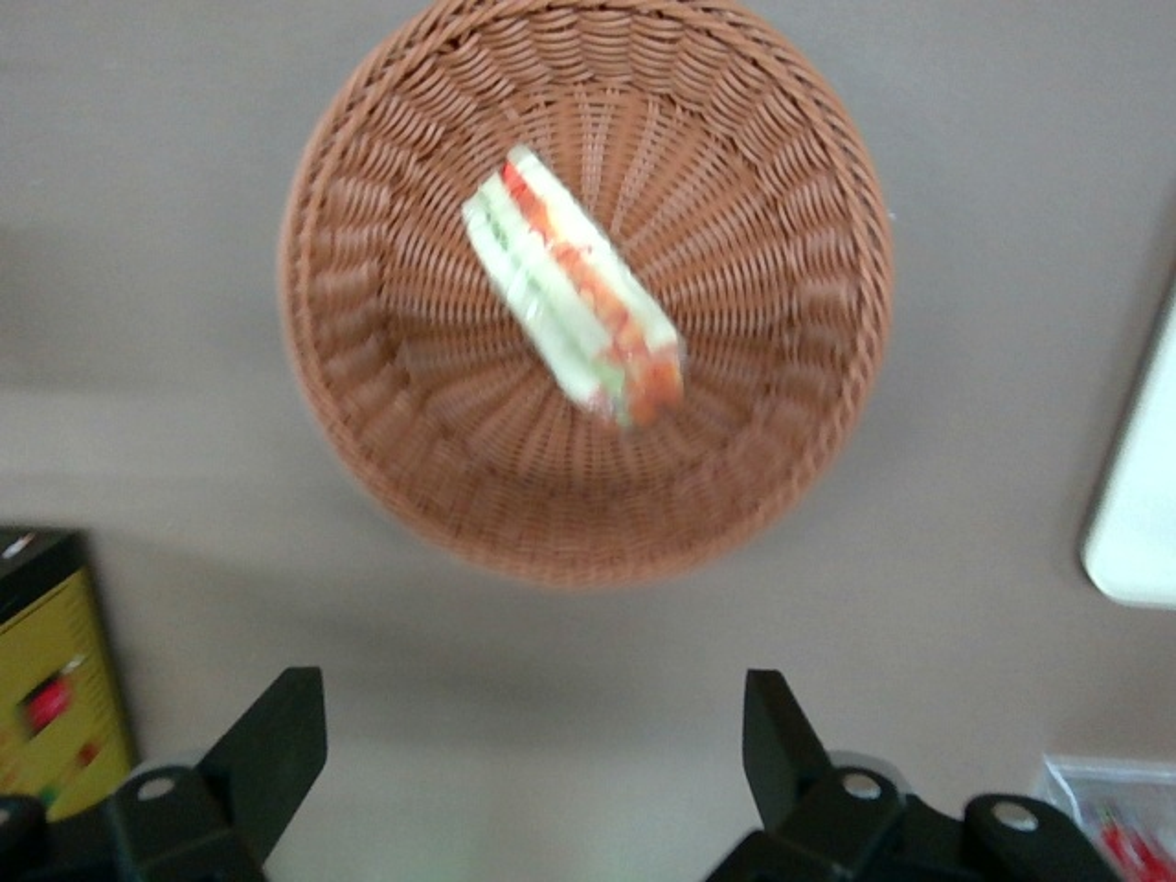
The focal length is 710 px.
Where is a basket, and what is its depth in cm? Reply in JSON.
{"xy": [384, 482], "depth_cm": 37.7}
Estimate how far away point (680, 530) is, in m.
0.393
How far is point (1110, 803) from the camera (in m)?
0.483
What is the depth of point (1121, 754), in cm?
49.0
